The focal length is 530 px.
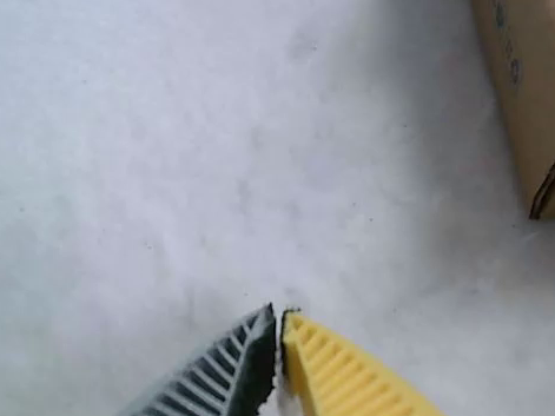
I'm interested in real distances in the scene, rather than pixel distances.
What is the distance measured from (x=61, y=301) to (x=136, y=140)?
6.3 centimetres

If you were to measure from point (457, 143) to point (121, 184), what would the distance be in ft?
0.392

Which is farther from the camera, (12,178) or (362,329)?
(12,178)

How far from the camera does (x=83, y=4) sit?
0.771 feet

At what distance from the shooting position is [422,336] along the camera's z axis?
15.7 centimetres

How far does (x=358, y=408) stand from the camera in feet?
0.308

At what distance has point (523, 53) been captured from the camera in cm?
16.0

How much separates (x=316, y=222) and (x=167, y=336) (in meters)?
0.060

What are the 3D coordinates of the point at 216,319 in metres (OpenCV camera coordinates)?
(-0.019, 0.035, 0.167)

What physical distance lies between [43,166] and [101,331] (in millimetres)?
69

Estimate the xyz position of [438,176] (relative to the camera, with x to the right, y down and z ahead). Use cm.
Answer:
(5.5, -1.1, 17.9)

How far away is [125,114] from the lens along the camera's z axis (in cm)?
20.7

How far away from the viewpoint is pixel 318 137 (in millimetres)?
192

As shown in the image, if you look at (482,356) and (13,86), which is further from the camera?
(13,86)

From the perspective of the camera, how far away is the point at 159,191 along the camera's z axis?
7.48 inches

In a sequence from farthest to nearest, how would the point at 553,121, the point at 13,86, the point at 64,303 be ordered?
the point at 13,86
the point at 64,303
the point at 553,121

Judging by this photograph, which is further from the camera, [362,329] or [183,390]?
[362,329]

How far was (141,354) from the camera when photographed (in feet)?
0.544

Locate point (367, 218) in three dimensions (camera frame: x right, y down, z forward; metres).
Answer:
(0.030, 0.004, 0.175)

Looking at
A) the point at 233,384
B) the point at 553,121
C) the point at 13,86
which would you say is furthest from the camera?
the point at 13,86

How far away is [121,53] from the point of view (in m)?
0.220

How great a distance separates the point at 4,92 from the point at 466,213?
0.596 ft

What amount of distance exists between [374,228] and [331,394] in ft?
0.273
